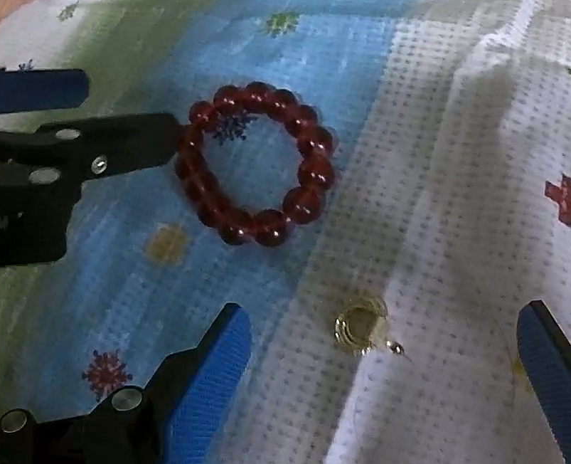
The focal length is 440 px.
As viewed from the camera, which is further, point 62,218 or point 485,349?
point 485,349

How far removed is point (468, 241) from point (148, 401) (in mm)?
107

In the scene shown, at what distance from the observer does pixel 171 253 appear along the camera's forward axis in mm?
171

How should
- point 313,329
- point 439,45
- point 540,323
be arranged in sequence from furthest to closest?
point 439,45, point 313,329, point 540,323

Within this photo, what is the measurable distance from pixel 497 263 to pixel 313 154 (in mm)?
78

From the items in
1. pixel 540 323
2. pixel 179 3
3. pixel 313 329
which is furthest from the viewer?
pixel 179 3

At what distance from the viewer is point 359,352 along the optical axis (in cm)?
13.4

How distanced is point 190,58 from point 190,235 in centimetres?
9.5

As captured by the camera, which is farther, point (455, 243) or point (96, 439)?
point (455, 243)

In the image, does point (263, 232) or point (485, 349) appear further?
point (263, 232)

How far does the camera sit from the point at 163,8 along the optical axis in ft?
0.77

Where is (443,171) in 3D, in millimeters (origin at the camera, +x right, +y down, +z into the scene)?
(55, -21, 145)

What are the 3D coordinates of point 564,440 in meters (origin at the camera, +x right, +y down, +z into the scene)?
(0.056, 0.047, 0.072)

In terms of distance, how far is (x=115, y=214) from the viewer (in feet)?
0.61

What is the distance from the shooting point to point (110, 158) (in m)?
0.12

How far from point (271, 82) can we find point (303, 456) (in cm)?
14.7

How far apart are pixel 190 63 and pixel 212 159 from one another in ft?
0.20

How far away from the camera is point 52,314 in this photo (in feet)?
0.58

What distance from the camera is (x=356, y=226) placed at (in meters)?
0.15

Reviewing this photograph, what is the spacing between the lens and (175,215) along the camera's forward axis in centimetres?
17.7

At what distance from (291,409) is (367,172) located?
0.09 metres

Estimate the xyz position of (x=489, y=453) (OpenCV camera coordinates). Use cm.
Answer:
(5.7, 6.9, 10.9)

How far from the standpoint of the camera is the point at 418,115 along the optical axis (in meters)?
0.16
